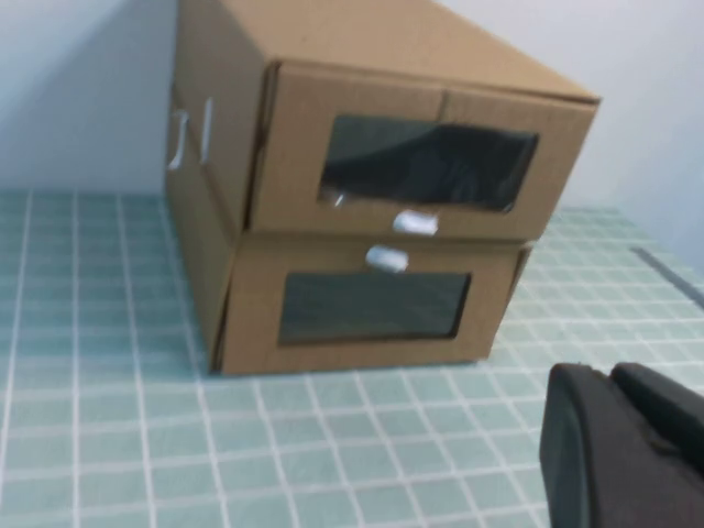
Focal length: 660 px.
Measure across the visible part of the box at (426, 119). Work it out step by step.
True size: about 35.6 cm
Endpoints: (188, 112), (588, 124)
Size in the image = sqrt((588 - 188)^2 + (124 - 112)^2) = 400 px
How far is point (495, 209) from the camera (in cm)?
55.5
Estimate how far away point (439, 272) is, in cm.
57.8
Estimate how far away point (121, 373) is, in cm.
54.1
